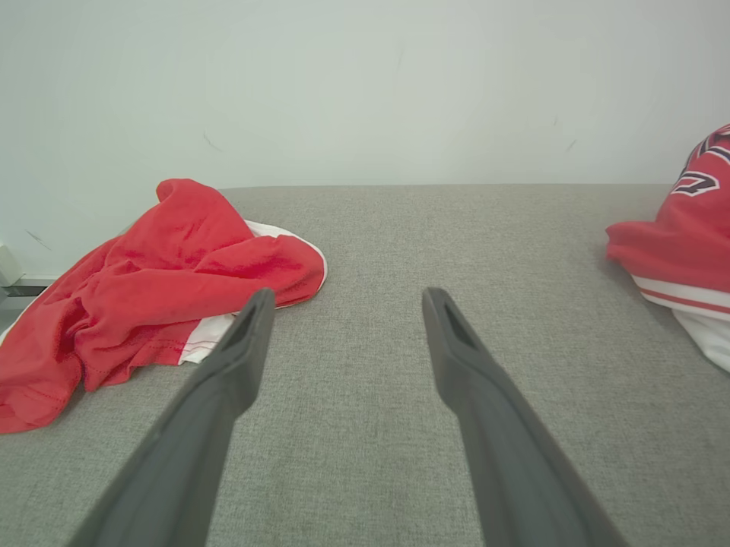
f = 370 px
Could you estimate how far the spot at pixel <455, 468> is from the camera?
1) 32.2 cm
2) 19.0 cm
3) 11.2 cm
2
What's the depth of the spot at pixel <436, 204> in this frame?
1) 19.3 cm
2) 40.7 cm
2
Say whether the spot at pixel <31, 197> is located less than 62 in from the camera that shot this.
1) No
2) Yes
2
